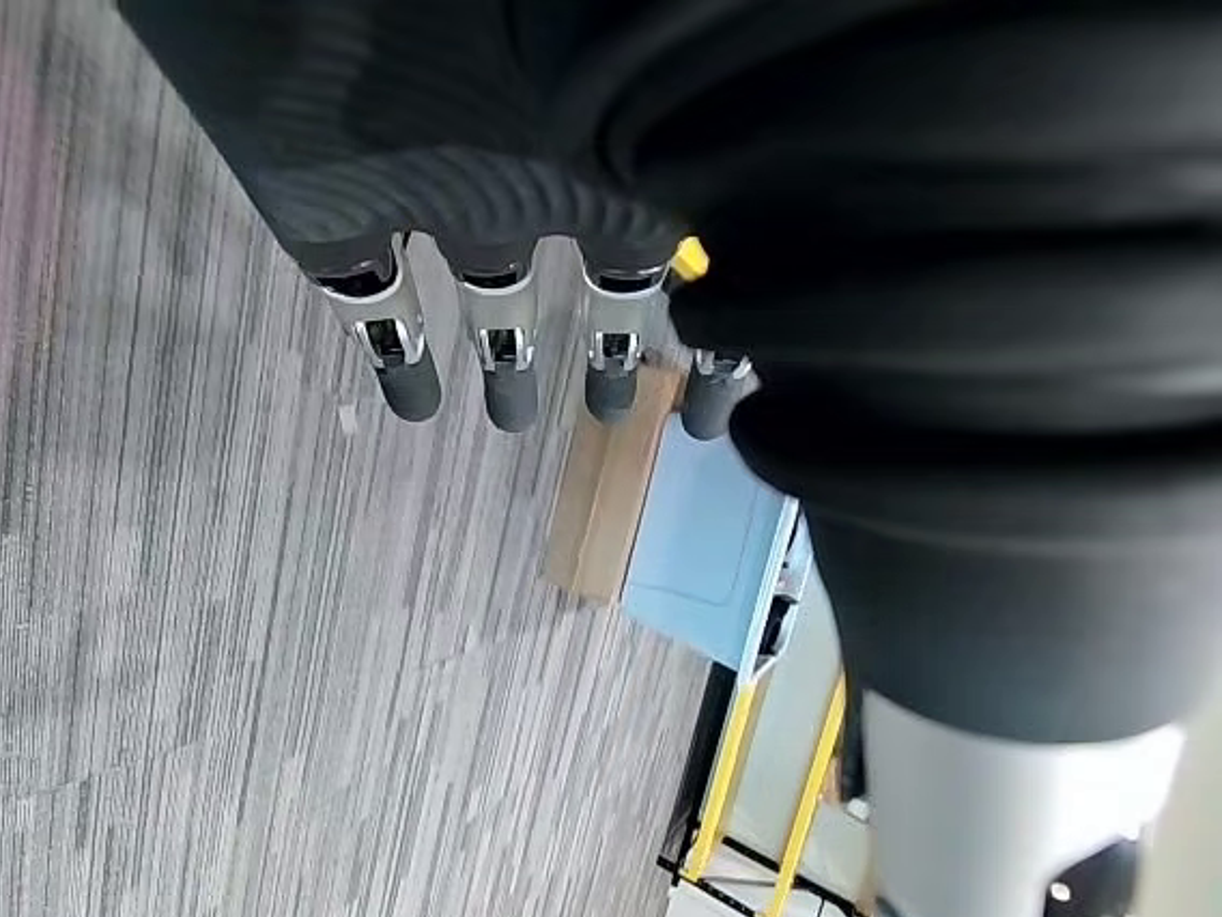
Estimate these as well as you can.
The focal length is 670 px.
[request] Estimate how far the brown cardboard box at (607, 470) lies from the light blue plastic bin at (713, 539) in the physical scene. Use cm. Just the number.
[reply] 21
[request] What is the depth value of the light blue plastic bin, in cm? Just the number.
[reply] 109
